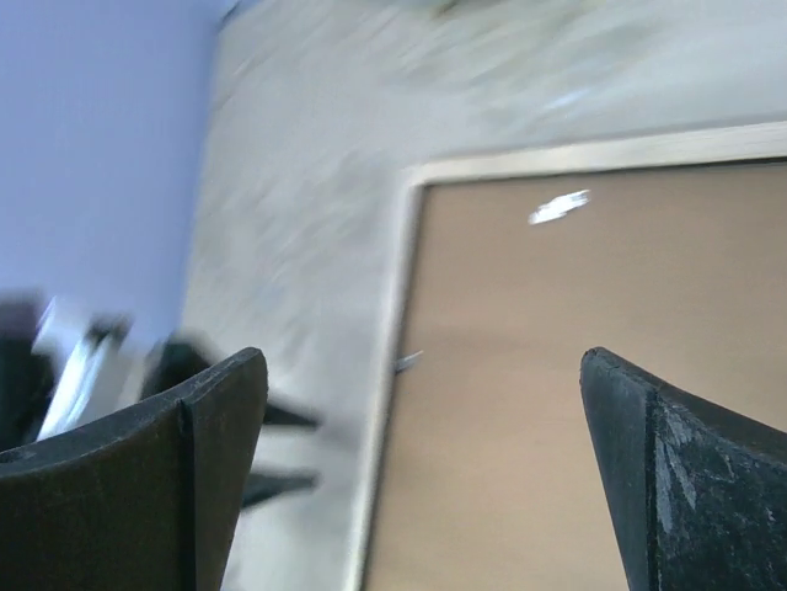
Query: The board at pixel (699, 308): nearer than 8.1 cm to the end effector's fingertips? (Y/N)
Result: N
